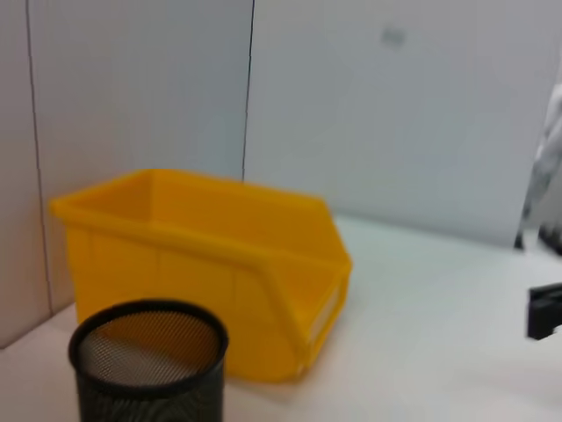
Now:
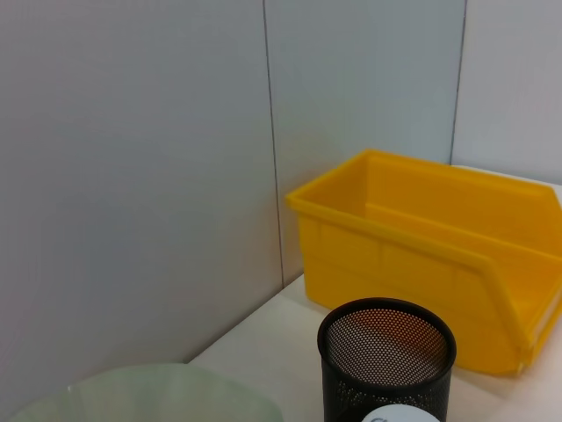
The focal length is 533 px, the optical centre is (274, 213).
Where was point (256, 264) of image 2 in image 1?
[14, 287]
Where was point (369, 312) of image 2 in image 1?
[138, 317]
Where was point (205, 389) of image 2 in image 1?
out of view
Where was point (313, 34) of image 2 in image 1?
[85, 31]
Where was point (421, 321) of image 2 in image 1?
[195, 320]
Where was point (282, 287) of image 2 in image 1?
[50, 315]
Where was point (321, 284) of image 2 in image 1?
[95, 306]
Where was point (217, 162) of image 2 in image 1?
out of view
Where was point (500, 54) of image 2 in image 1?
[281, 91]
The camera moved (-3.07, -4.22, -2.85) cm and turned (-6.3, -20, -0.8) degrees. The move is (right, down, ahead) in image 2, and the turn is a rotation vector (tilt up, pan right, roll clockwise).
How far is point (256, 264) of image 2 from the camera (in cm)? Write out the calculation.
In image 1: (14, 287)
Lens distortion: small
Corrected for the turn = (14, 287) rotated by (6.3, 20, 0.8) degrees = (219, 221)
Parallax in y = 221 - 264 = -43 px
Pixels from centre = 221 - 213 = 8 px
Depth = (focal length * move down - pixels from centre * move ahead) / parallax = (533 * (-4.22) - 8 * (-2.85)) / (-43) = (-2249.26 - (-22.8)) / (-43) = -2226.46 / (-43) = 51.8 cm
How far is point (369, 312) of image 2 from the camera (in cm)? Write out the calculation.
In image 1: (138, 317)
Lens distortion: small
Corrected for the turn = (138, 317) rotated by (6.3, 20, 0.8) degrees = (327, 254)
Parallax in y = 254 - 312 = -58 px
Pixels from centre = 254 - 213 = 41 px
Depth = (focal length * move down - pixels from centre * move ahead) / parallax = (533 * (-4.22) - 41 * (-2.85)) / (-58) = (-2249.26 - (-116.85)) / (-58) = -2132.41 / (-58) = 36.8 cm
